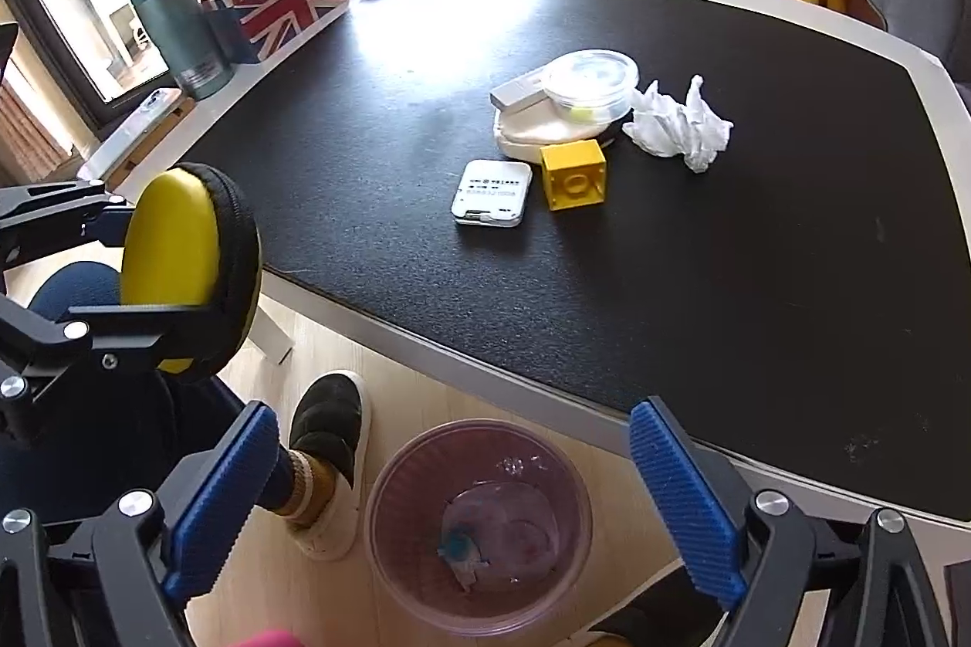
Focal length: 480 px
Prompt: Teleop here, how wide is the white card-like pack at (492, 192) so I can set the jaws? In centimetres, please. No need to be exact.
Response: 4 centimetres.

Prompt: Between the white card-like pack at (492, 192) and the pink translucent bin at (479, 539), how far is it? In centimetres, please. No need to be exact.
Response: 47 centimetres.

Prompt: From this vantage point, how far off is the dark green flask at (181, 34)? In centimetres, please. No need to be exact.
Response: 39 centimetres.

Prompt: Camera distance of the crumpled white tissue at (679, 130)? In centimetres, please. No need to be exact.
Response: 23 centimetres.

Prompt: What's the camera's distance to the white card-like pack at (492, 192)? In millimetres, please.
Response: 262 millimetres.

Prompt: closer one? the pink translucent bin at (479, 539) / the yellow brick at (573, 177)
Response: The yellow brick.

